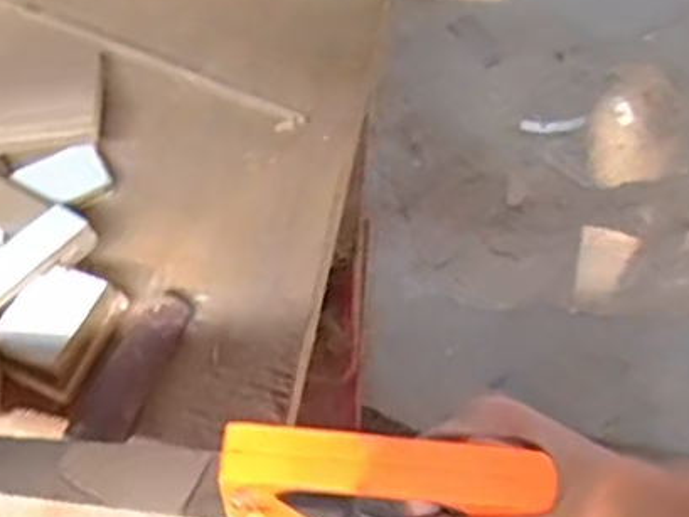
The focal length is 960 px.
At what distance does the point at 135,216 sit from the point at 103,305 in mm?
85

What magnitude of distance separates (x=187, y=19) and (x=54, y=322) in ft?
0.852

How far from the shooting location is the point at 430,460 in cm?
35.0

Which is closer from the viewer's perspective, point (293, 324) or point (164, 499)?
point (164, 499)

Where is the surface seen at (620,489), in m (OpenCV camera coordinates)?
(0.104, 0.087, 0.368)

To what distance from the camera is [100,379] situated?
515mm

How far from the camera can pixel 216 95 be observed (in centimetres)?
64.6

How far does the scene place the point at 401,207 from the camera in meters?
1.562

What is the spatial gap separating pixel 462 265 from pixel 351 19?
34.06 inches

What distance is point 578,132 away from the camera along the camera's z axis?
1.639 meters

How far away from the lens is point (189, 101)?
0.643 meters

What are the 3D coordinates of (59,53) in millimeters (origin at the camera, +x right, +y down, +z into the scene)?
(-193, -139, 648)

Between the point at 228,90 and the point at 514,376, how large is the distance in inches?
34.98

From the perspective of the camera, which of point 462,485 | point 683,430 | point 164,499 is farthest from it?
point 683,430

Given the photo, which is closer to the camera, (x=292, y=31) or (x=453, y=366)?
(x=292, y=31)

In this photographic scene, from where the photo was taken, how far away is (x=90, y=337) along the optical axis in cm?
52.0

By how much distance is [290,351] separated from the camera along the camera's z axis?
0.545m

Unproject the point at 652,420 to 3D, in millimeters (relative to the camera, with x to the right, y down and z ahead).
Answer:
(434, 229, 1384)

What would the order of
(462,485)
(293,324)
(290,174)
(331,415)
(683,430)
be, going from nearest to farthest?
(462,485) < (293,324) < (290,174) < (331,415) < (683,430)

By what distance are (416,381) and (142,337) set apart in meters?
0.898

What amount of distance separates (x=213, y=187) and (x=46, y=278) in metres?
0.131

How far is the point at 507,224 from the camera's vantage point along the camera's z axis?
5.123ft

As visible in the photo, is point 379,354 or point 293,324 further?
point 379,354
